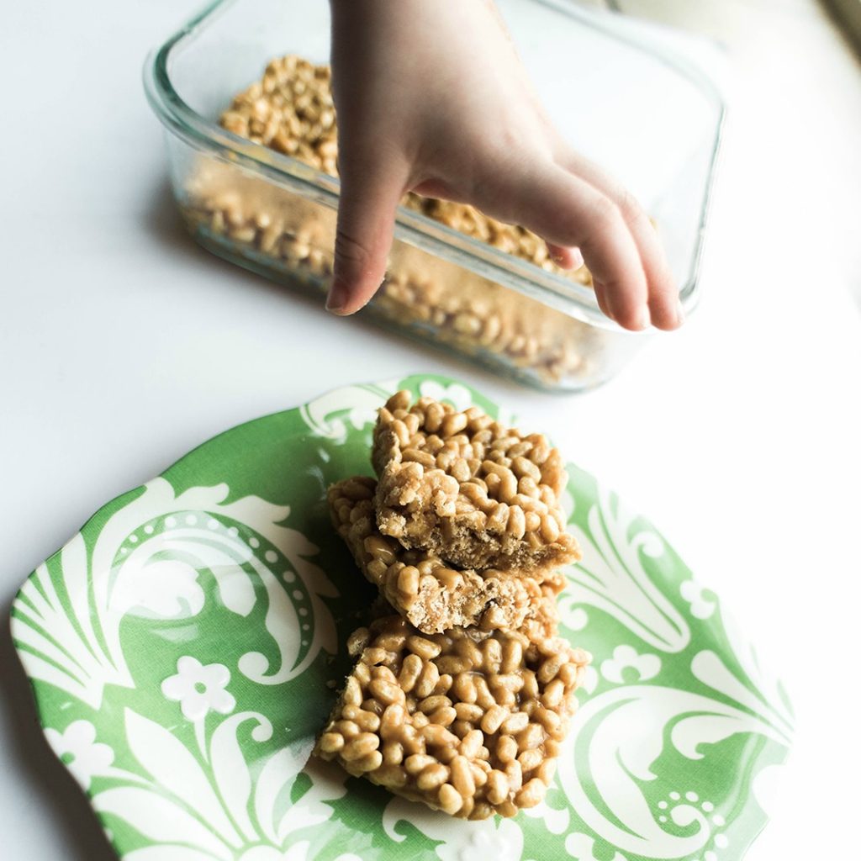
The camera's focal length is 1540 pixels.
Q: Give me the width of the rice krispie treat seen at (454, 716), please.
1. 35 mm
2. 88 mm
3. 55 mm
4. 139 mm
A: 3.
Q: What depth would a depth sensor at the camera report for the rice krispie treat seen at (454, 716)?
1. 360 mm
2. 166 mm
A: 1.
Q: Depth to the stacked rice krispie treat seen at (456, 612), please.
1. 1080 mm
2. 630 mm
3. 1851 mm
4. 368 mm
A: 4.
